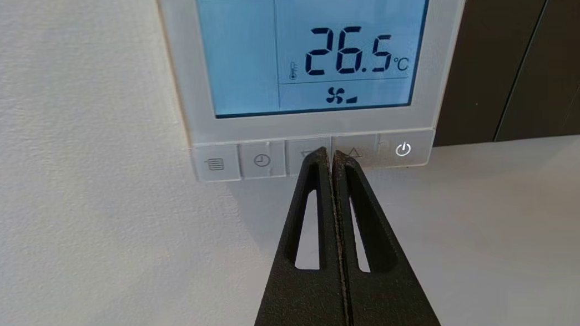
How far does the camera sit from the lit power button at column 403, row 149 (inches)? ~4.9 inches.
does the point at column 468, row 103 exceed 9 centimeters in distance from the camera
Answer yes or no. Yes.
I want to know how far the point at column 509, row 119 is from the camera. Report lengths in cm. ~13.4 centimeters.
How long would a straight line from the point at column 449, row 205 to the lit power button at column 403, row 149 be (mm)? ~55 millimeters.
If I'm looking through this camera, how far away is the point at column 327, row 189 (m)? ~0.104 meters.
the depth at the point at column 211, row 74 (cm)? ~10.4 centimeters.
